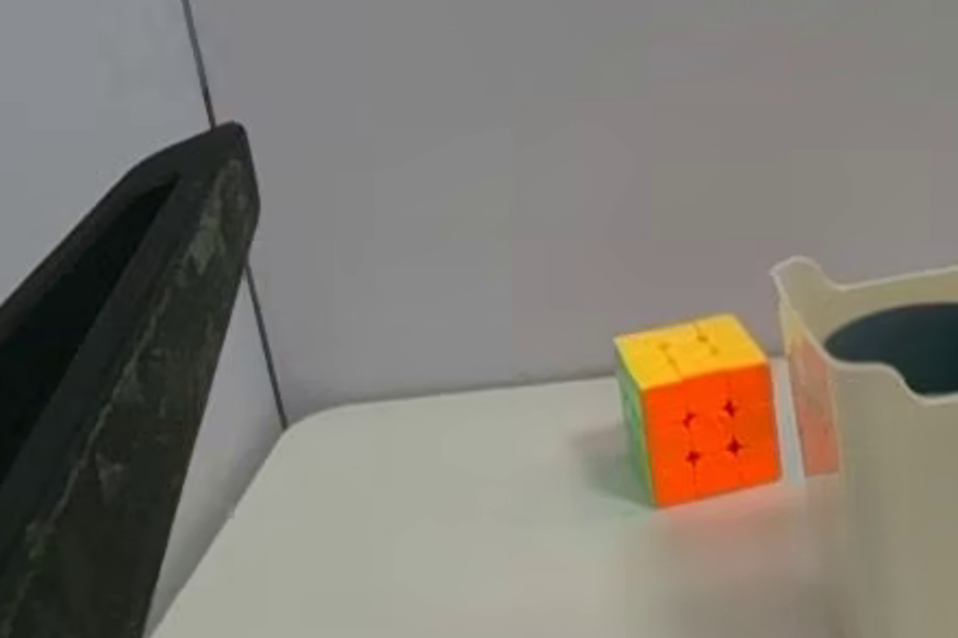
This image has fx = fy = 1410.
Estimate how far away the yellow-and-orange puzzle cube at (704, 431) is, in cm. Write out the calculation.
True size ≈ 7.3 cm
Edges: (681, 325), (719, 494)
Apparent size = √((719 − 681)² + (494 − 325)²) = 173 px
Distance from the camera = focal length × true size ÷ apparent size = 1410 × 7.3 ÷ 173 = 59.5 cm
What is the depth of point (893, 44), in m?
0.655
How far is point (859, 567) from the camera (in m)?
0.429
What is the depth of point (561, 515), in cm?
58.8
